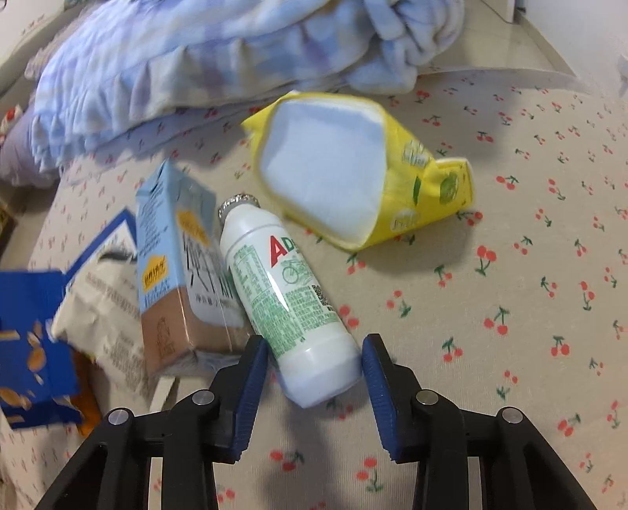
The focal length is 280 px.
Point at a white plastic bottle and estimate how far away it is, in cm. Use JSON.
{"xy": [317, 355], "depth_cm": 10.1}
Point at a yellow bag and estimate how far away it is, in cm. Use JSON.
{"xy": [424, 190], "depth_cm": 10.5}
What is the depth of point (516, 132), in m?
0.151
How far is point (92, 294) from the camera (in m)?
0.132
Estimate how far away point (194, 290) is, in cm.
10.7
